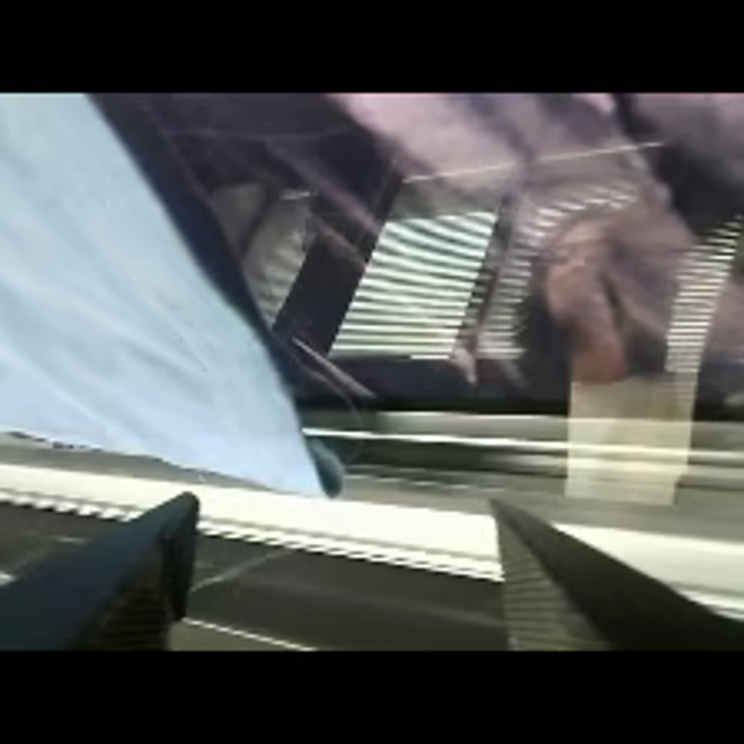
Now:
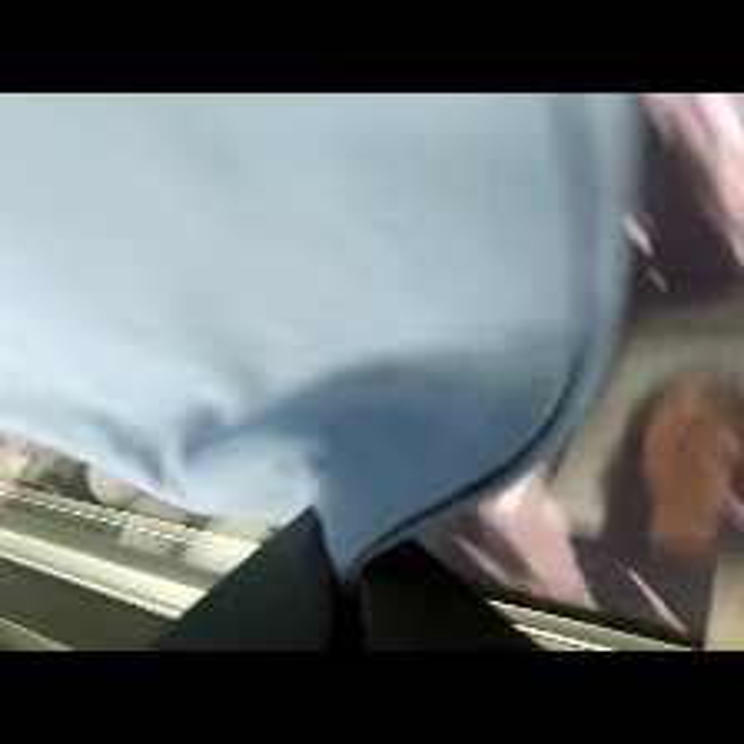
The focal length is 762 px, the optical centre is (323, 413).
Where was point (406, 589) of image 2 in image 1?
on the gripper
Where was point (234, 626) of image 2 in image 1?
on the gripper
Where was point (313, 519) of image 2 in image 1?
on the gripper
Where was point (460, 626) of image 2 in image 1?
on the gripper
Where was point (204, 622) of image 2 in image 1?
on the gripper
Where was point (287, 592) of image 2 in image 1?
on the gripper
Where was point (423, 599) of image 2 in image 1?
on the gripper
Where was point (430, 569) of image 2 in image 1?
on the gripper
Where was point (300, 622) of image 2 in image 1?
on the gripper
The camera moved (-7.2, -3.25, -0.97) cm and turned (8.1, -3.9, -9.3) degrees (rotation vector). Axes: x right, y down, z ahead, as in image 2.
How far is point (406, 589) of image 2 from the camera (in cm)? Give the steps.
Same point in image 1: it moves with the camera, so can't triangulate
Estimated depth ≈ 11.7 cm
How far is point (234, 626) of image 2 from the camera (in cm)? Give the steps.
Same point in image 1: it moves with the camera, so can't triangulate
Estimated depth ≈ 10.3 cm
